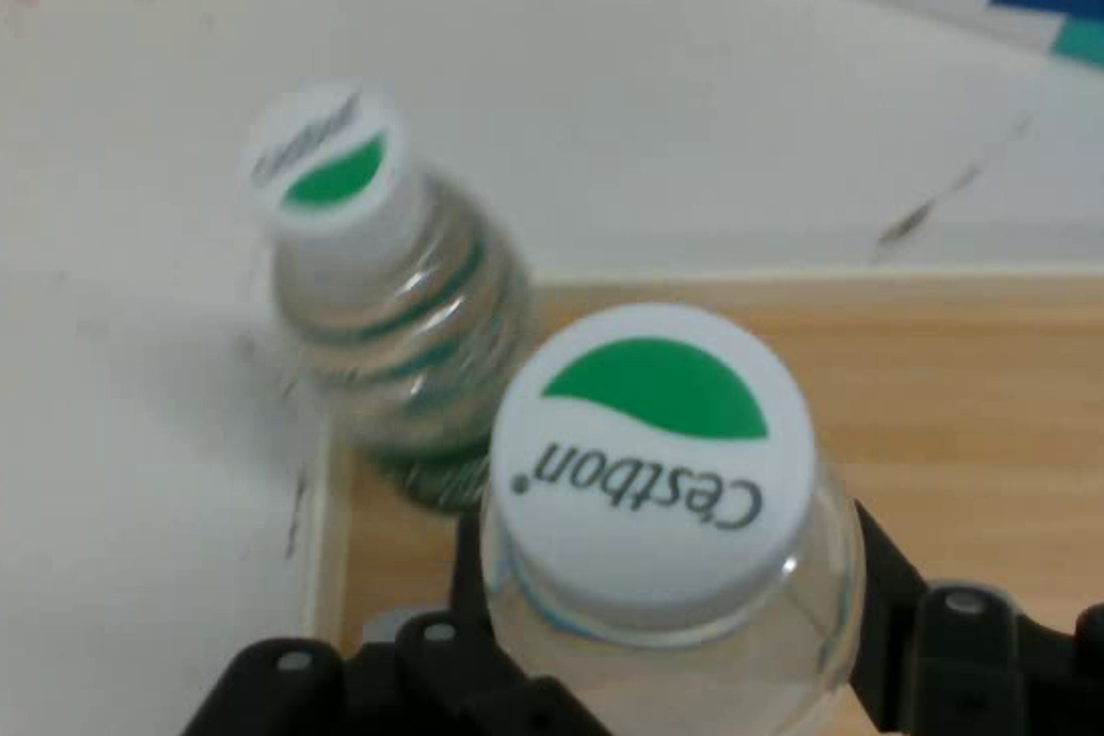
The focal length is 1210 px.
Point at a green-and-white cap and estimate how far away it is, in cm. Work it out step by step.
Pixel: (335, 180)
Edges: (263, 216), (409, 153)
Apparent span = √((409 − 263)² + (216 − 153)²) = 159 px
Physical span ≈ 2.7 cm
Distance from the camera = focal length × physical span ÷ apparent span = 1210 × 2.7 ÷ 159 = 20.5 cm
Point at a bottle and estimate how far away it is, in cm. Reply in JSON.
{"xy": [399, 289], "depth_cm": 23.3}
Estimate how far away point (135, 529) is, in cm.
40.4
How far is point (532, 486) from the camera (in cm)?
14.7
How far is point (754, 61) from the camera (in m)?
0.42
